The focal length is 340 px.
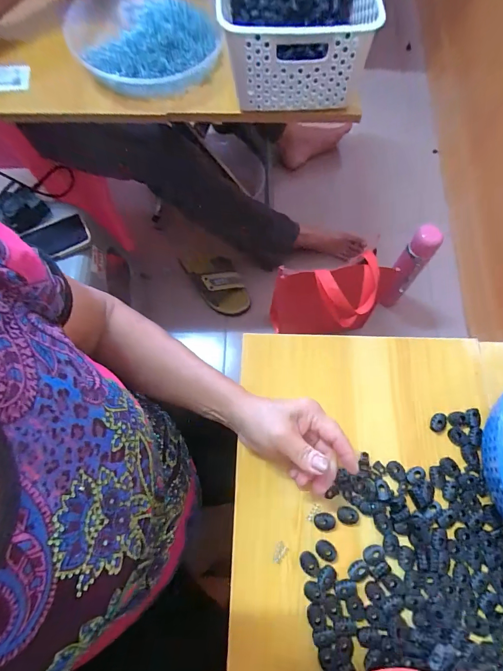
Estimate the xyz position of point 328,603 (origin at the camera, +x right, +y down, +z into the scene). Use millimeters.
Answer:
(76, 266, 311)

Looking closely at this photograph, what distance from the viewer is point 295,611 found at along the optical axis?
0.312 metres

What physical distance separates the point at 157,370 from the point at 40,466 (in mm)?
167

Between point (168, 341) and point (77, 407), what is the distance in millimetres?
146

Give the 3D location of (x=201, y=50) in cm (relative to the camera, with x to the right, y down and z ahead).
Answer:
(-7.3, -43.9, 58.5)

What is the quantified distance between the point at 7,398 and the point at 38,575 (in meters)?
0.104

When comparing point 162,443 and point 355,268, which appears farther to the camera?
point 355,268

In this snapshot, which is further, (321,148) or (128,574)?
(321,148)

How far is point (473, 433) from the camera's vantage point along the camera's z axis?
363mm

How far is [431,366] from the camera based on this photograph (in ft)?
1.382

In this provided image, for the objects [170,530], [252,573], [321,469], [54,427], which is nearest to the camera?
[54,427]

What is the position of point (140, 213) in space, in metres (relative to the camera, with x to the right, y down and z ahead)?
(-0.260, -0.286, 0.885)

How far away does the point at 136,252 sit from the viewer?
943 millimetres

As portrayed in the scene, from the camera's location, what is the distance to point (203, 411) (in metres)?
0.370

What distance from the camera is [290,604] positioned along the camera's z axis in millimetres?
315

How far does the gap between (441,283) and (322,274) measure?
2.114 ft

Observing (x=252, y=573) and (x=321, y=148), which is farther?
(x=321, y=148)

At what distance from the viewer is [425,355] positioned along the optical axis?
41.6 cm

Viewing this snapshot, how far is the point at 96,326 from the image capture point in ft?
1.294

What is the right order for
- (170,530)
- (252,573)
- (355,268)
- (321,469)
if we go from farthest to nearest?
(355,268) → (170,530) → (252,573) → (321,469)

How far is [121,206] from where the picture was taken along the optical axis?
2.840ft

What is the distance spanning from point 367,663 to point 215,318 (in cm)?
82.6

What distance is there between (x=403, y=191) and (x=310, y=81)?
117.5 cm
